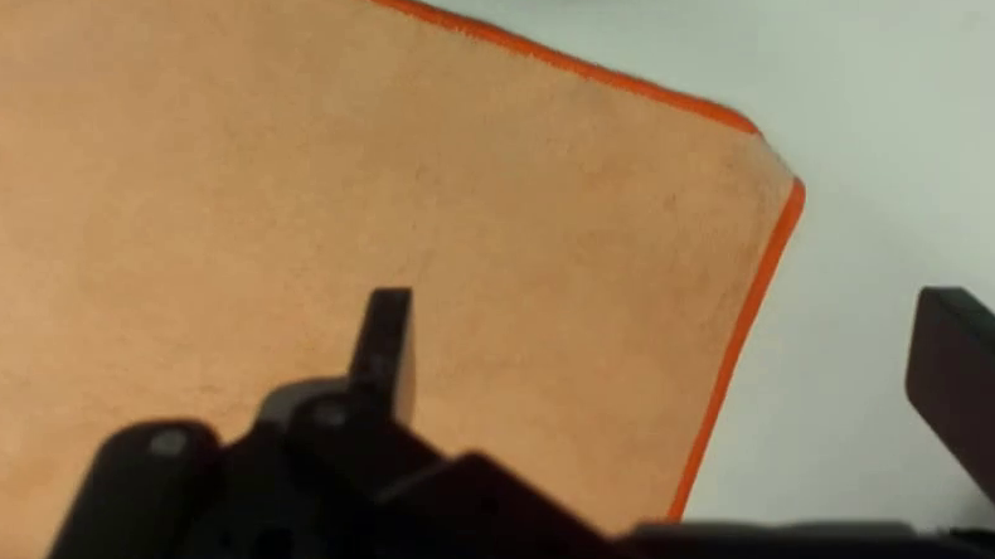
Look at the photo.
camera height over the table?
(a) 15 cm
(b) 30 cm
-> (b) 30 cm
